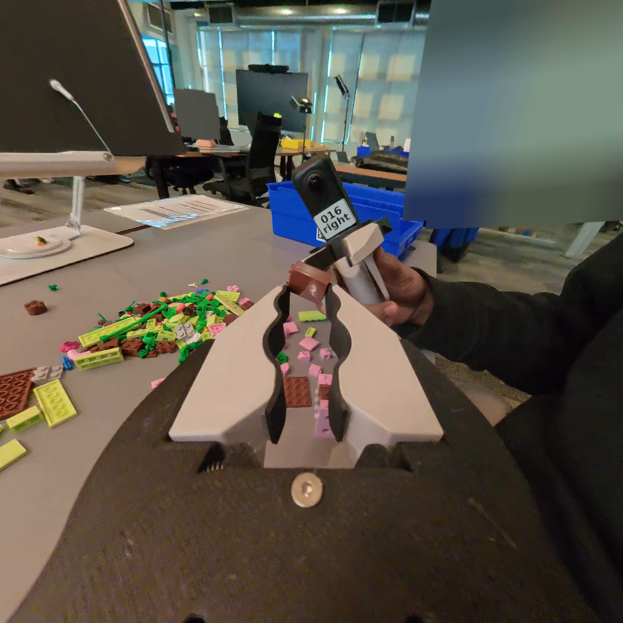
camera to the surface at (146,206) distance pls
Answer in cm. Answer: It's 67 cm away.
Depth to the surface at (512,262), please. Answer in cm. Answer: That's 271 cm.
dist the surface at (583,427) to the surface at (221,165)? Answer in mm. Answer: Straight line: 2441 mm.
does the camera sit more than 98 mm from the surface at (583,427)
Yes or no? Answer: Yes.
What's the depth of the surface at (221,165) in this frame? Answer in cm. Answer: Estimated at 208 cm.
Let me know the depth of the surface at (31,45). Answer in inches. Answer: I'd say 12 in.
